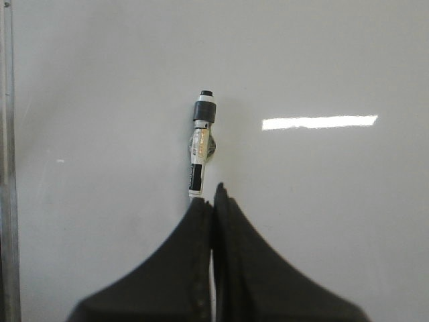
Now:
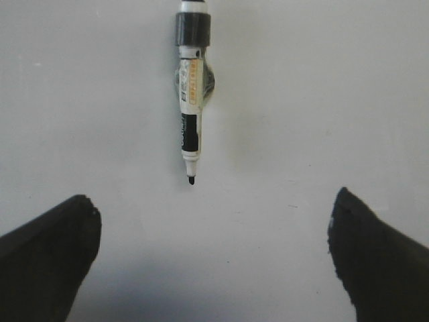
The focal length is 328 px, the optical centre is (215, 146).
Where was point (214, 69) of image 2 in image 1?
[215, 139]
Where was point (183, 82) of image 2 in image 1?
[195, 143]
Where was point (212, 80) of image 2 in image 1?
[214, 145]
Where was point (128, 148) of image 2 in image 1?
[149, 192]
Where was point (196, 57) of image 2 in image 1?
[205, 127]
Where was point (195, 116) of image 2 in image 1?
[200, 165]
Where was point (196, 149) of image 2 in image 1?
[199, 189]
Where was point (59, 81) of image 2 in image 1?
[110, 141]
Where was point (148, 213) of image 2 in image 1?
[155, 248]
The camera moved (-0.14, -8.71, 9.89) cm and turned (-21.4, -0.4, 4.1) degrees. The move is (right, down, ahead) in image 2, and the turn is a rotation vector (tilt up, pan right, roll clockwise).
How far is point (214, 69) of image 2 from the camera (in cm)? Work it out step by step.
Match in image 1: (215, 139)
Lens distortion: small
Corrected for the turn = (215, 139) rotated by (21.4, 0.4, -4.1) degrees = (212, 9)
Shift in y = 9 - 69 = -60 px
Pixels from centre = 9 - 146 = -137 px
Depth = (focal length · move down - pixels from centre · move ahead) / shift = (328 · (-8.71) - (-137) · 9.89) / (-60) = (-2856.88 - (-1354.93)) / (-60) = -1501.95 / (-60) = 25.0 cm
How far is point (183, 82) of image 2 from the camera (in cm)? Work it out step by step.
Match in image 1: (195, 143)
Lens distortion: small
Corrected for the turn = (195, 143) rotated by (21.4, 0.4, -4.1) degrees = (191, 16)
Shift in y = 16 - 82 = -66 px
Pixels from centre = 16 - 146 = -130 px
Depth = (focal length · move down - pixels from centre · move ahead) / shift = (328 · (-8.71) - (-130) · 9.89) / (-66) = (-2856.88 - (-1285.7)) / (-66) = -1571.18 / (-66) = 23.8 cm
